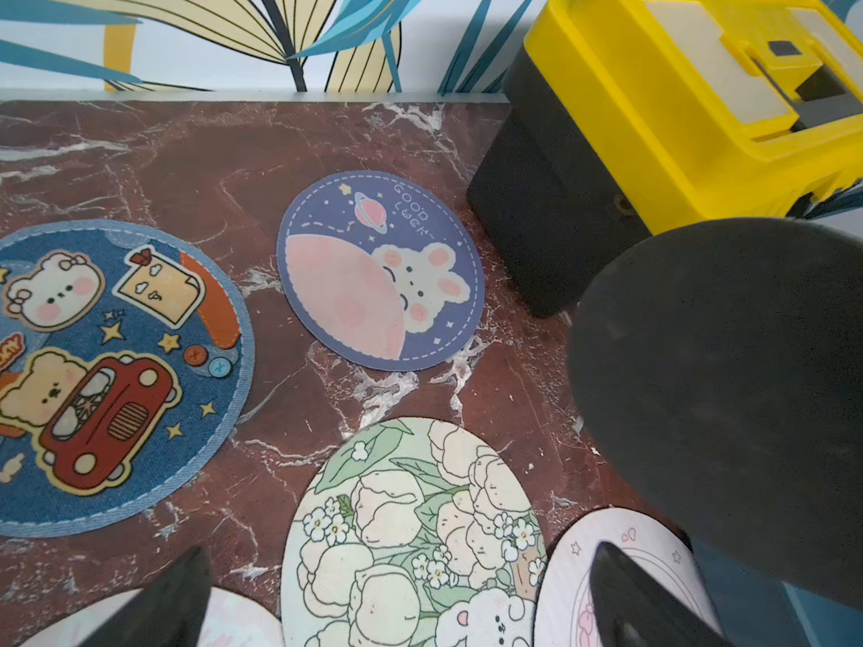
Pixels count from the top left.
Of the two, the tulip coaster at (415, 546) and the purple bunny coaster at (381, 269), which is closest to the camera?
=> tulip coaster
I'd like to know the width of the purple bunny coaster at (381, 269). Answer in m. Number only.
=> 0.177
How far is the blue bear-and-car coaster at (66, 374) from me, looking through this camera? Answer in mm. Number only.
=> 222
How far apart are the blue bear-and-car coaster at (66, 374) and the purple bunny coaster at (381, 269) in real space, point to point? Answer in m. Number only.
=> 0.214
